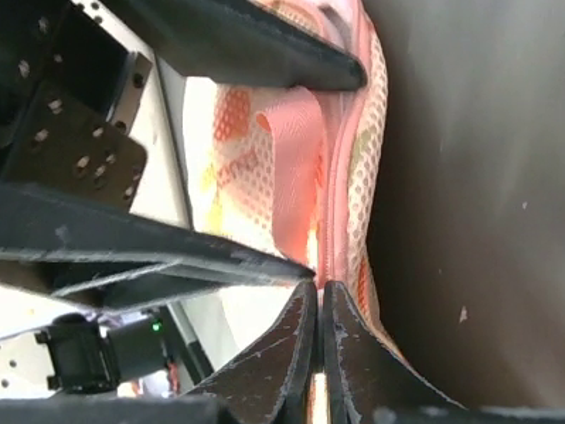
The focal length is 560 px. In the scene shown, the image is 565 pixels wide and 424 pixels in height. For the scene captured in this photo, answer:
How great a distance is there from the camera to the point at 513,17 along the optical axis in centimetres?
14.4

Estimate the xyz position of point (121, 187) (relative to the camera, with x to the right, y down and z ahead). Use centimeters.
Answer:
(-5.6, -0.8, 20.1)

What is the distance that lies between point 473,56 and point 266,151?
73 mm

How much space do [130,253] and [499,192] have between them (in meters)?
0.106

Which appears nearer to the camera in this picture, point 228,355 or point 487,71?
point 487,71

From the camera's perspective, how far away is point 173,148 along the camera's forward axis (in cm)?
46.0

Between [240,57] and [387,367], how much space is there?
12.5 centimetres

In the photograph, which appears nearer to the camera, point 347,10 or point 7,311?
point 347,10

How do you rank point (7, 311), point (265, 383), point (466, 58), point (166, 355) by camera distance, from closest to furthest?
point (265, 383) → point (466, 58) → point (7, 311) → point (166, 355)

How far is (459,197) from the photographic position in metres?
0.179

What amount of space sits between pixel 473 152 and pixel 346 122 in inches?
1.61

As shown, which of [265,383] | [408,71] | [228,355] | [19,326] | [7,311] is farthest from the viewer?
[19,326]

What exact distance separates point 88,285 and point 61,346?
0.443 m

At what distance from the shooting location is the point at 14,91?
16.2cm

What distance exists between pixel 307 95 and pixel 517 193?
7.3 centimetres

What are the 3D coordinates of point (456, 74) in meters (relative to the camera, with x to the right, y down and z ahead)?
(0.054, -0.042, 0.167)

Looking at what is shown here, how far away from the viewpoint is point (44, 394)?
0.539m

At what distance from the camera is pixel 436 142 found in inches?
7.20

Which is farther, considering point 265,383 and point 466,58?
point 466,58

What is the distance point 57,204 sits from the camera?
0.139 metres

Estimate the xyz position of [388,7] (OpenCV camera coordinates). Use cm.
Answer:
(3.7, -7.1, 18.9)

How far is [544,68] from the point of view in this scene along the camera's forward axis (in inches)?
5.46

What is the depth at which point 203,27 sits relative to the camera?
0.171 m
